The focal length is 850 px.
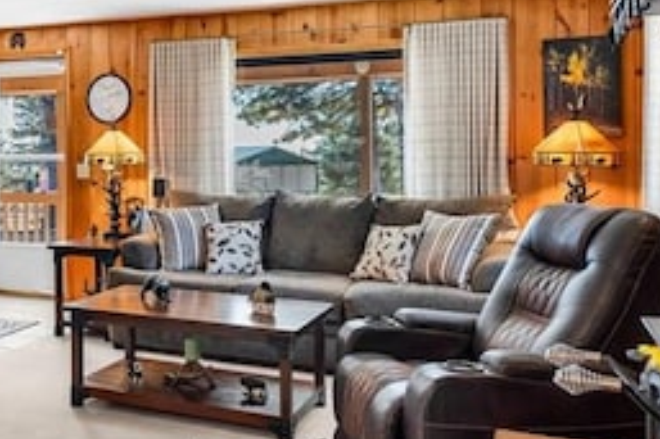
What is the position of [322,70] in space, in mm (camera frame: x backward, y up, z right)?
(-6195, 1081, -73)

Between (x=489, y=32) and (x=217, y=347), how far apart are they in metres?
2.67

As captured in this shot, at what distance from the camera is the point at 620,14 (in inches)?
104

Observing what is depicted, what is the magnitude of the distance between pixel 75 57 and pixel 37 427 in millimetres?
3744

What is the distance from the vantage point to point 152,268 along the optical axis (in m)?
5.44

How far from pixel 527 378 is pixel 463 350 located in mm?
740

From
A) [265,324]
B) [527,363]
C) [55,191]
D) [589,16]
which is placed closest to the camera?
[527,363]

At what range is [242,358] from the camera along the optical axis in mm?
4974

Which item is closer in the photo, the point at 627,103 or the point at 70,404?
the point at 70,404

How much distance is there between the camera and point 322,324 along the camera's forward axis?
161 inches

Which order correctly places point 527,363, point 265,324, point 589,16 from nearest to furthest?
point 527,363, point 265,324, point 589,16

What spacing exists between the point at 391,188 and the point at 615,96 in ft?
4.94

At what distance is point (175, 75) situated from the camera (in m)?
6.25

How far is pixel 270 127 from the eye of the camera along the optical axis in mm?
6407

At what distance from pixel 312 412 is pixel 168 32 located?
3.43 meters

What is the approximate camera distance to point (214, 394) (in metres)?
4.01

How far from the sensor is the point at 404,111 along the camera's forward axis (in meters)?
6.02

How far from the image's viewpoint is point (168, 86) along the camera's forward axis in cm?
627

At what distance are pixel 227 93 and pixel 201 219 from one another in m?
1.08

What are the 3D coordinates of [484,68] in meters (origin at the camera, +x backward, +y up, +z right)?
(-5.77, 0.99, 0.95)

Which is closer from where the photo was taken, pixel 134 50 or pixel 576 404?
pixel 576 404

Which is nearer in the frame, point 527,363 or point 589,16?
point 527,363

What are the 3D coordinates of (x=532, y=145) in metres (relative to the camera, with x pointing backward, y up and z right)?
(-5.84, 0.49, 1.25)
